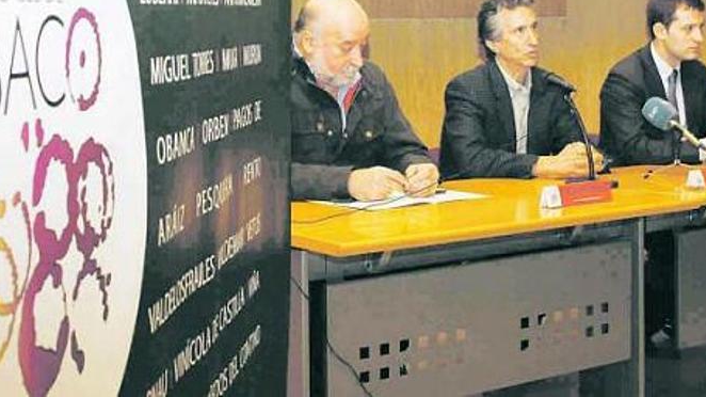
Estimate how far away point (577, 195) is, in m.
3.93
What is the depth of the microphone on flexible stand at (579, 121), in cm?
427.3
